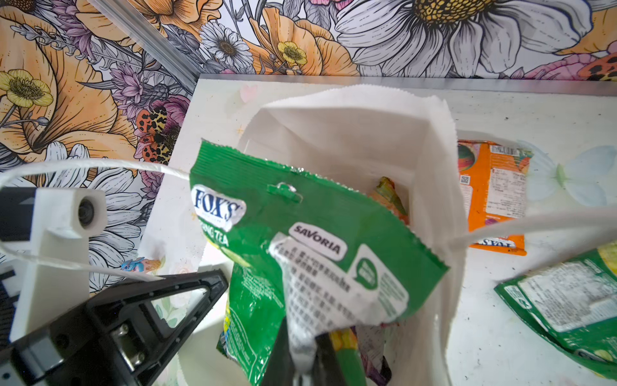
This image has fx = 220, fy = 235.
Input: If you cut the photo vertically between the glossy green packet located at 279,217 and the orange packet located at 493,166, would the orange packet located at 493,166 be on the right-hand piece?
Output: yes
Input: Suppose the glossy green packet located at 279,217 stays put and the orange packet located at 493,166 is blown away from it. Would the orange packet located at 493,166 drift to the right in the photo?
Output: yes
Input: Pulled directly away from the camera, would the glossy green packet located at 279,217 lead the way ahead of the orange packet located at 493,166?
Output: no
